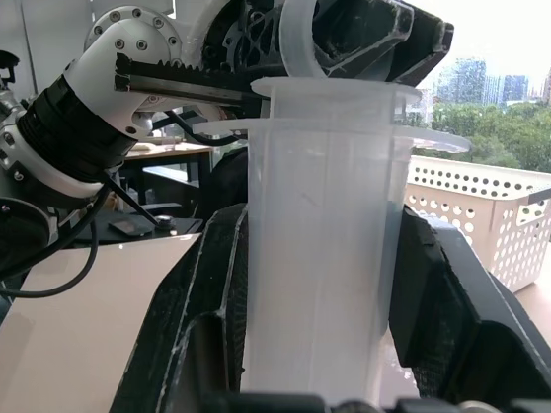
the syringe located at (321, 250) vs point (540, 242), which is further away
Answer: point (540, 242)
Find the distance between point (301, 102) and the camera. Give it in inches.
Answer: 3.1
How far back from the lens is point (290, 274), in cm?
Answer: 8.5
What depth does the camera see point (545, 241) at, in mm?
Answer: 478
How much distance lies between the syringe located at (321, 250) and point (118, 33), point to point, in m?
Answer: 0.192
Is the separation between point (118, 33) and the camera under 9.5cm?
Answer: no
